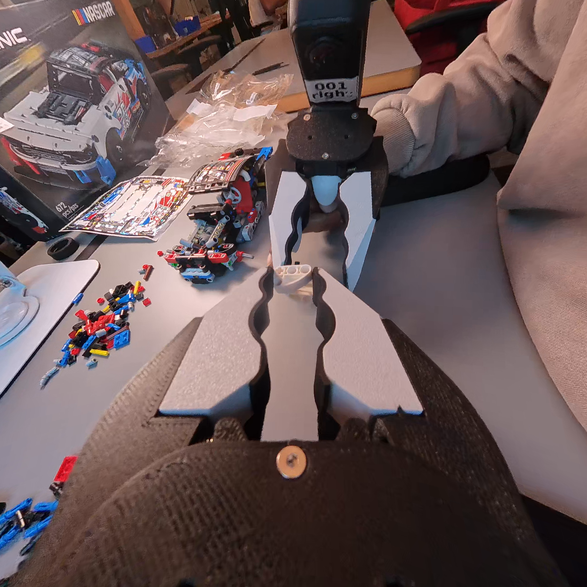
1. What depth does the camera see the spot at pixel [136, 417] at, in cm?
6.1 cm.
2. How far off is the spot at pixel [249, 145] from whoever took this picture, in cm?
49.7 cm.
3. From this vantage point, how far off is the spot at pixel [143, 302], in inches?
11.8 in.
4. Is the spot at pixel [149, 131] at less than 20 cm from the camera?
Nope.
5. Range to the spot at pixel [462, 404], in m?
0.065 m.
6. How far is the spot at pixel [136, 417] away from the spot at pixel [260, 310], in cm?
5.3 cm.
